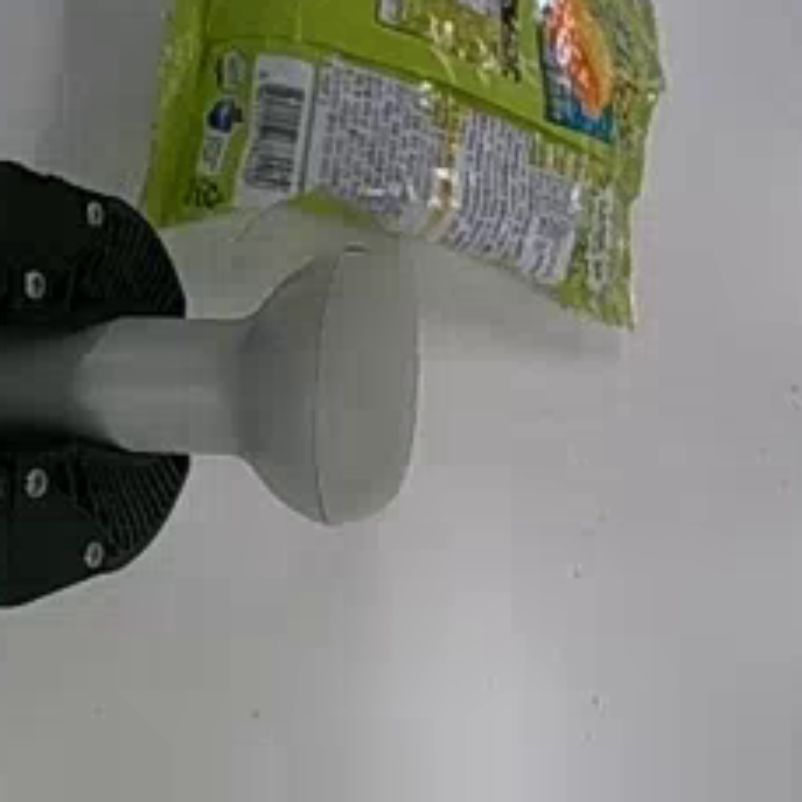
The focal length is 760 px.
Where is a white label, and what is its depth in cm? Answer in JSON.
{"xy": [281, 75], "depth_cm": 25.9}
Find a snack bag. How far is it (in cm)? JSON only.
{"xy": [425, 92], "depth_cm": 27.8}
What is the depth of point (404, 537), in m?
0.331
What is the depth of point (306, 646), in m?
0.305
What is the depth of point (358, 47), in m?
0.264
